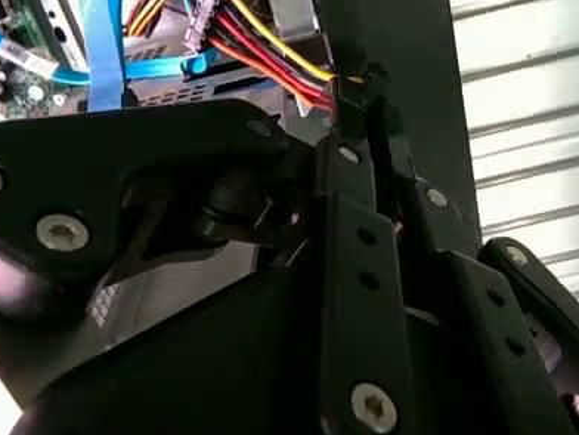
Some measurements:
### Please report the distance between the lens and the surface at <383, 179>. In millimetres, please.
136 millimetres.

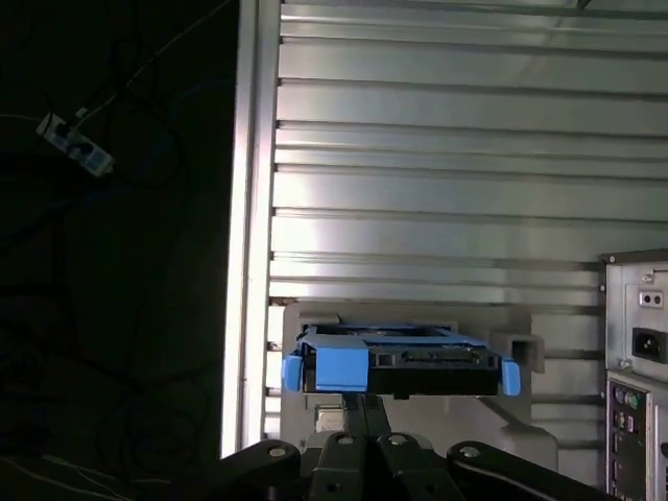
### Please report the distance between the lens and the surface at <416, 181>. In millimetres, please.
374 millimetres.

